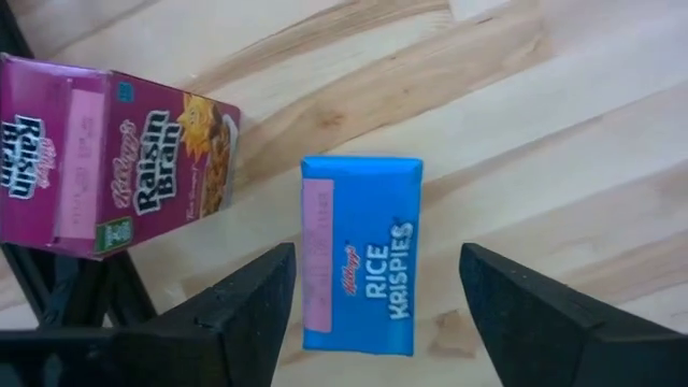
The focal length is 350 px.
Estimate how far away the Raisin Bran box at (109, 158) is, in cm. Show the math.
Actual span ≈ 6.9 cm
Edge pixels: (93, 255), (124, 73)
Apparent span = √((124 − 93)² + (255 − 73)²) = 185 px
Depth = focal length × actual span / apparent span = 350 × 6.9 / 185 = 13.1 cm
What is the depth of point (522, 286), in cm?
7.4
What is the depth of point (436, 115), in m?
0.226
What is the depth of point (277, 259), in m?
0.091
